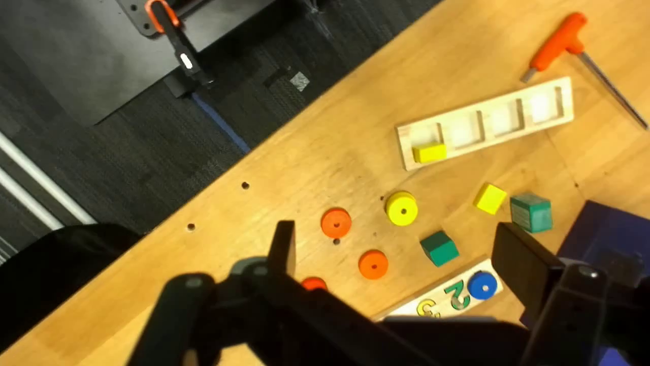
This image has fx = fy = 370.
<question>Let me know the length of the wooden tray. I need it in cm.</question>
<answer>22.0 centimetres.</answer>
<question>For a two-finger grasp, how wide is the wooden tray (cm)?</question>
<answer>5.5 centimetres.</answer>
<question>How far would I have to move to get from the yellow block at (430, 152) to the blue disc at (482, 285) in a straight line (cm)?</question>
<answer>19.6 centimetres.</answer>
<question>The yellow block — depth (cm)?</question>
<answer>42.1 centimetres.</answer>
